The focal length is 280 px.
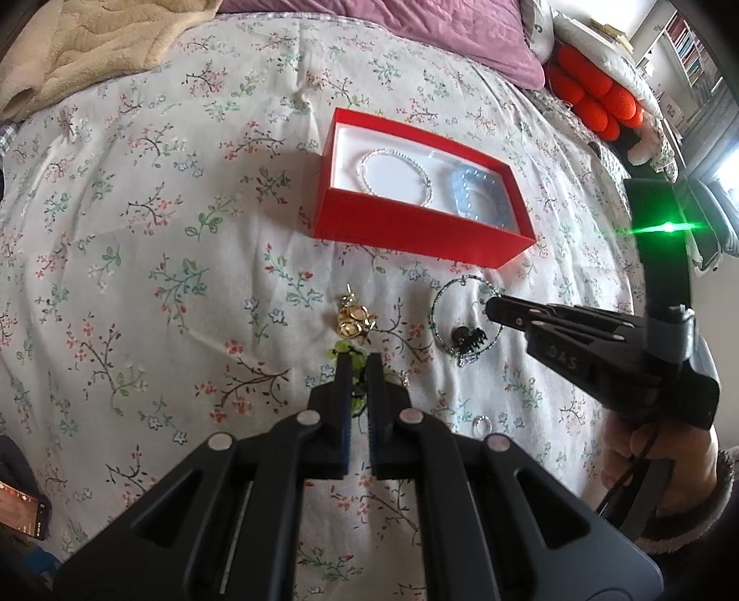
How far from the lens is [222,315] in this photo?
16.4cm

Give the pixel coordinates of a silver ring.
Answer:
[483,423]

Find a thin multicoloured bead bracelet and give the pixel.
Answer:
[467, 318]

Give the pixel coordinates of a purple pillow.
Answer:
[439,27]

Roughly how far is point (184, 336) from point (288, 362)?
70 millimetres

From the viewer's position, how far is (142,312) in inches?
5.87

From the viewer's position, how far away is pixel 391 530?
0.451ft

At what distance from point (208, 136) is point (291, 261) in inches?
5.96

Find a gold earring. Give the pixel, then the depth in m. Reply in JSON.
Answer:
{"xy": [353, 321], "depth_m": 0.188}

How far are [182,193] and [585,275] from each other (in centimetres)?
46.4

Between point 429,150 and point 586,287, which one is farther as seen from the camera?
point 586,287

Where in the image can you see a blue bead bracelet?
[478, 197]

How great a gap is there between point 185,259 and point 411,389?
7.07 inches

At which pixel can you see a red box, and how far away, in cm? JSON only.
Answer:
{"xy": [415, 230], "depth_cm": 19.8}

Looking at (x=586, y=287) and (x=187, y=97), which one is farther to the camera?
(x=586, y=287)

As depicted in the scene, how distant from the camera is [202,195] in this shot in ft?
0.615

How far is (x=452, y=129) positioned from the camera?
0.317 meters

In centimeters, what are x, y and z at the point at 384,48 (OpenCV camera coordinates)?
(3.9, -35.4, 30.4)

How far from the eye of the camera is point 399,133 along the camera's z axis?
216 millimetres

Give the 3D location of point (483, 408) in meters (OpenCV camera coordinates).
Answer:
(0.099, 0.093, 0.195)

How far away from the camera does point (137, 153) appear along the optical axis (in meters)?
0.186

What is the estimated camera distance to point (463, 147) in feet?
0.736

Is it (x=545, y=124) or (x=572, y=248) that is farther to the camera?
(x=545, y=124)
